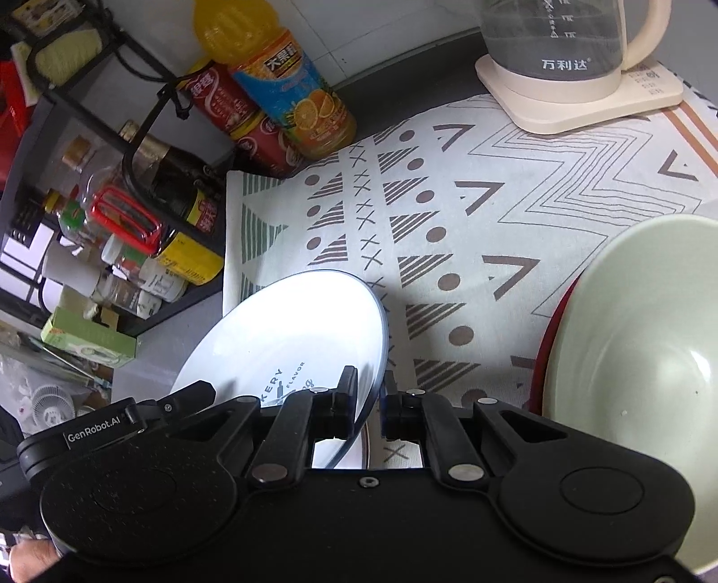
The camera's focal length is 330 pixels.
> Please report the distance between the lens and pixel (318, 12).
Approx. 28 centimeters
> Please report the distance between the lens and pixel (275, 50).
Approx. 25 centimeters
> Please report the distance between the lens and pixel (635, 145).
Approx. 20 centimeters
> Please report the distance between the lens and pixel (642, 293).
Approx. 12 centimeters
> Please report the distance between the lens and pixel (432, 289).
Approx. 25 centimeters
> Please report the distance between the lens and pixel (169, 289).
Approx. 39 centimeters
